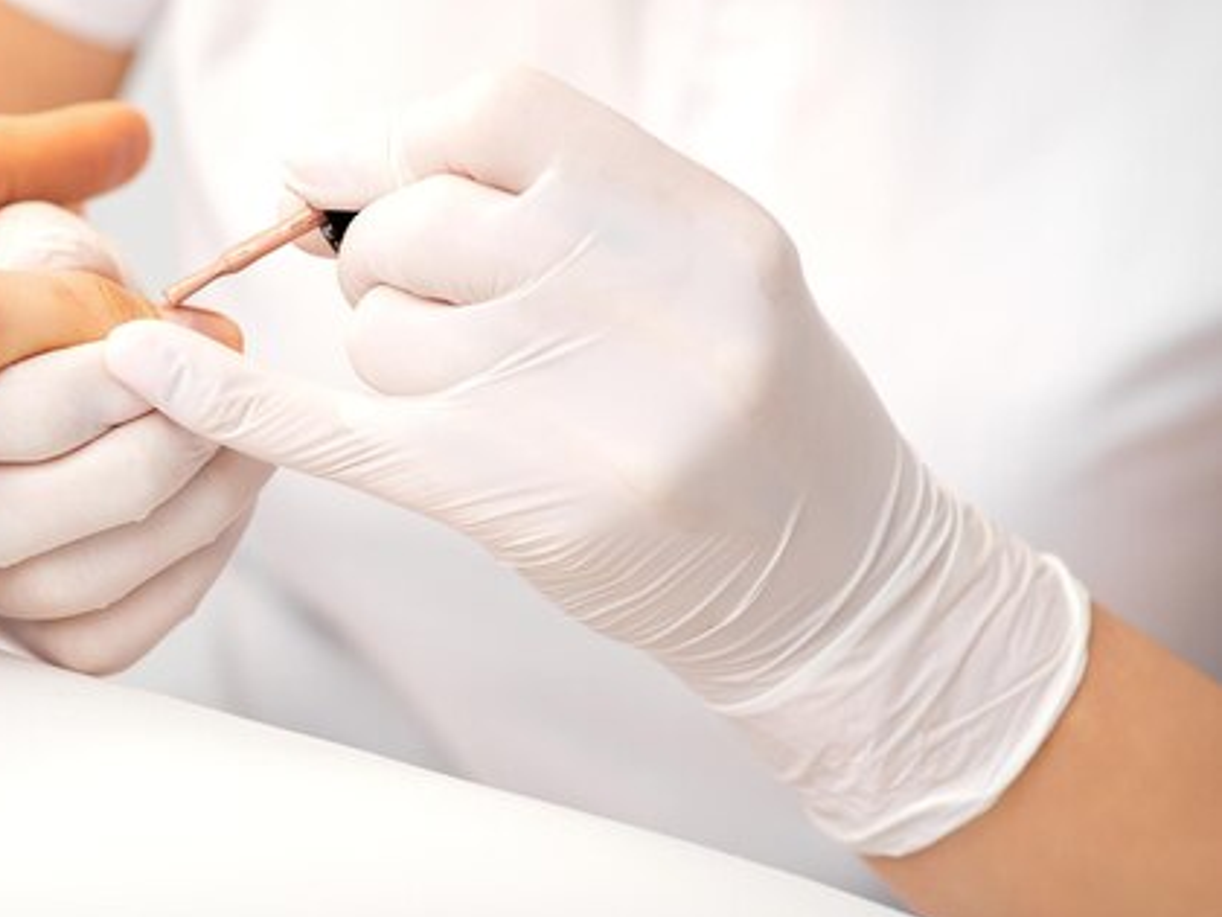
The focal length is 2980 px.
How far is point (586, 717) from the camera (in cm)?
74.7
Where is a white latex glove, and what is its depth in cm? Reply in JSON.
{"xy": [659, 449], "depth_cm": 57.7}
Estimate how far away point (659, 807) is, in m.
0.75
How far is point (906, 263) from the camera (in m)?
0.69
